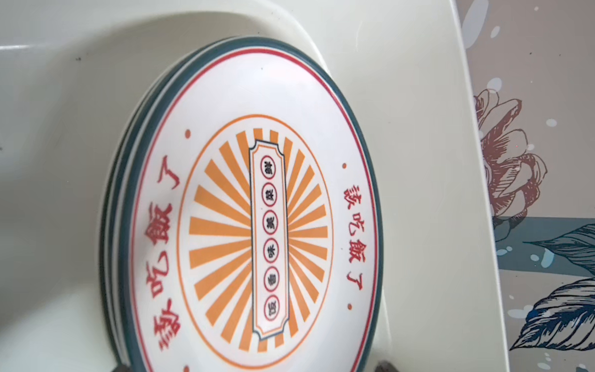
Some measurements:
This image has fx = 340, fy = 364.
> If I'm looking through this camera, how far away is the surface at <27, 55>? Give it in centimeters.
9.0 centimeters.
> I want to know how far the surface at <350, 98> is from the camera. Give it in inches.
9.3 inches.
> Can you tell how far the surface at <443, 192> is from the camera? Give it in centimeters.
23.6 centimeters.
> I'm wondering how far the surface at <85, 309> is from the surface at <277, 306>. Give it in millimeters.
88 millimeters.
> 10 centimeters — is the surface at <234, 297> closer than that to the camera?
No.
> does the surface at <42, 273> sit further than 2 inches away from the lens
Yes.
